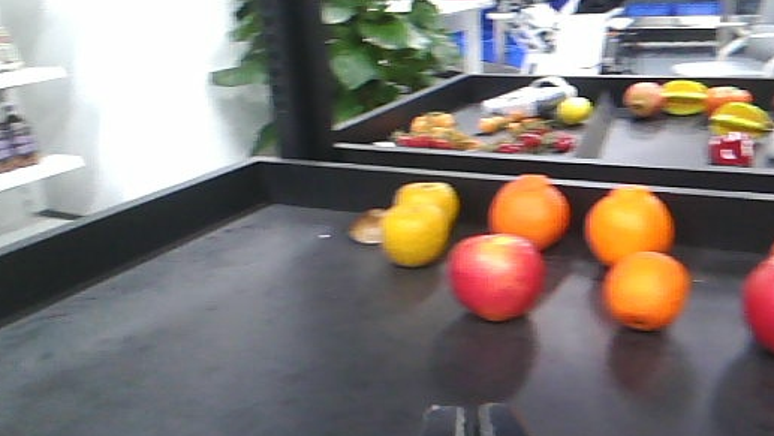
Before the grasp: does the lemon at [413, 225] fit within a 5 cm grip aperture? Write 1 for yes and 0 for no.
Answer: 0
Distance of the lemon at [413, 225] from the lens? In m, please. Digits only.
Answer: 0.886
